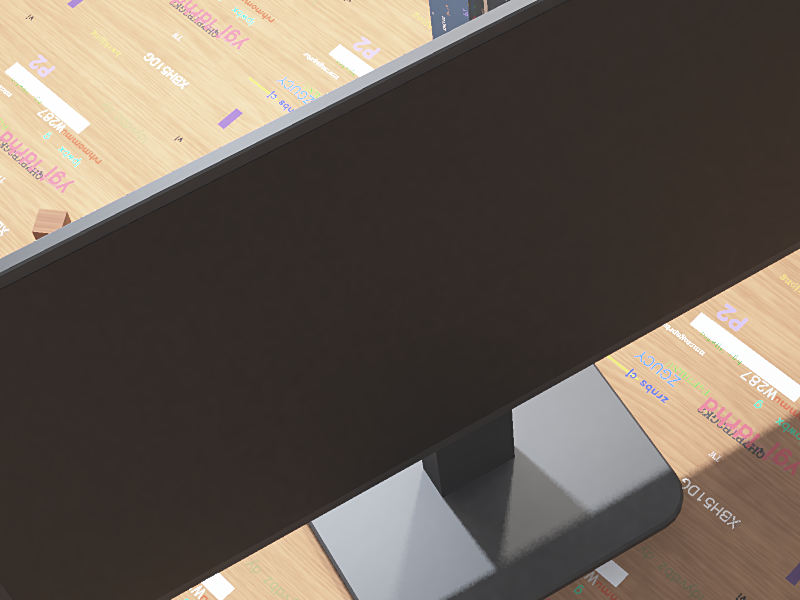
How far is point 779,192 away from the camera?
1.058 meters

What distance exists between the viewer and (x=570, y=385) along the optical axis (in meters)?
1.200

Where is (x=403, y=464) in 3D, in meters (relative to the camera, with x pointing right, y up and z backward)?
(0.002, -0.098, -1.073)

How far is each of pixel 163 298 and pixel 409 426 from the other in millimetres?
264

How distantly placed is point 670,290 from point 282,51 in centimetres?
43.1

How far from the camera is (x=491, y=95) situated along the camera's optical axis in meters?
0.824

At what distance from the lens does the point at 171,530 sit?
983mm

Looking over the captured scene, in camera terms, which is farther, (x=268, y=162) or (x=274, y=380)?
(x=274, y=380)

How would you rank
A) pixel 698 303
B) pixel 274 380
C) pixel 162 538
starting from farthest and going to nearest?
1. pixel 698 303
2. pixel 162 538
3. pixel 274 380

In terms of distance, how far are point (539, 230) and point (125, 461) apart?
0.803 ft

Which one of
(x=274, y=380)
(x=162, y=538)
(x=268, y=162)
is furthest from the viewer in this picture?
(x=162, y=538)

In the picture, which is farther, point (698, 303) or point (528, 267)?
point (698, 303)

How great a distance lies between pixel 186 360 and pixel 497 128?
18.5 cm

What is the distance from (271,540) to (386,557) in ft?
0.372

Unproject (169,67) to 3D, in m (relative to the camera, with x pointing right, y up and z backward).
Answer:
(-0.177, 0.178, -1.380)

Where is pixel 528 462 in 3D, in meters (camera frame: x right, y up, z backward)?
(0.084, -0.106, -1.173)

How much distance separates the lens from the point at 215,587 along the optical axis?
115.7 centimetres

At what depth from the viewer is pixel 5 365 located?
2.582ft

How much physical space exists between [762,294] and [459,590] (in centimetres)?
30.0

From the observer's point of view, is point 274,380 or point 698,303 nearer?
point 274,380

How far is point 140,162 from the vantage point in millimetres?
1335

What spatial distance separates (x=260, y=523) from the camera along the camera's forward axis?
1.033 m

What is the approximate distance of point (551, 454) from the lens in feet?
3.854
